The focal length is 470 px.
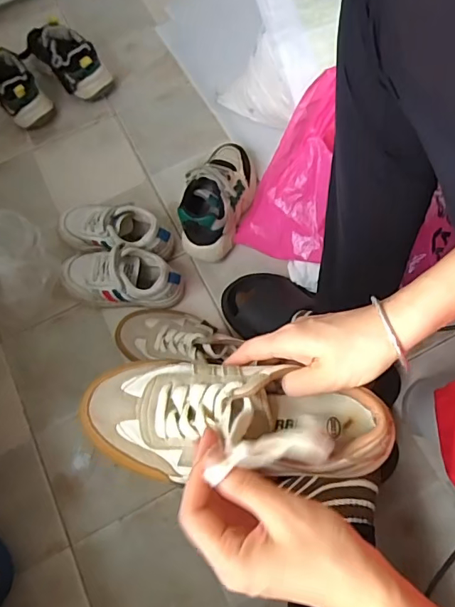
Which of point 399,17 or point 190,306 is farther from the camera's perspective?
point 190,306

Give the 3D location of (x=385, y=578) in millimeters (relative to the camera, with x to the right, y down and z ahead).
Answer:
(81, 141, 237)

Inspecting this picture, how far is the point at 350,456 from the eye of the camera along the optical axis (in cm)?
29.5

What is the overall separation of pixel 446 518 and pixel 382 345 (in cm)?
39.2

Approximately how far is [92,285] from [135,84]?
38.6 centimetres

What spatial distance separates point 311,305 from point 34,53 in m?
0.665

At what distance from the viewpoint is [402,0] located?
351mm

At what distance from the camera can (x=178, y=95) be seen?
0.826 m

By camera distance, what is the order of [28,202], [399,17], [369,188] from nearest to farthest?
[399,17] → [369,188] → [28,202]

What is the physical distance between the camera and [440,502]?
564 millimetres

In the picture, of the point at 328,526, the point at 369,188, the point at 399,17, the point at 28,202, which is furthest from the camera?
the point at 28,202

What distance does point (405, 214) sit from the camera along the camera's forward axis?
1.430 feet

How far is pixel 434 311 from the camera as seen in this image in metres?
0.286

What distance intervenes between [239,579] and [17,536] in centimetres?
47.4

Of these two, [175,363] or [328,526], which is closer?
[328,526]

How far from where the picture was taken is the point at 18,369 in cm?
68.5

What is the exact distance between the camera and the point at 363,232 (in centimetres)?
45.8

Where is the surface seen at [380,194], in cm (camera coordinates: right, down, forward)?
(14.4, -10.2, 43.5)

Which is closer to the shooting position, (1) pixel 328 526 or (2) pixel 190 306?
(1) pixel 328 526

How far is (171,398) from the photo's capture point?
348mm

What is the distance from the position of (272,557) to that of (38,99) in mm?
780

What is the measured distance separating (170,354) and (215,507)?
13.80 inches

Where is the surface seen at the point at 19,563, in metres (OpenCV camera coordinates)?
(-0.252, 0.318, 0.593)
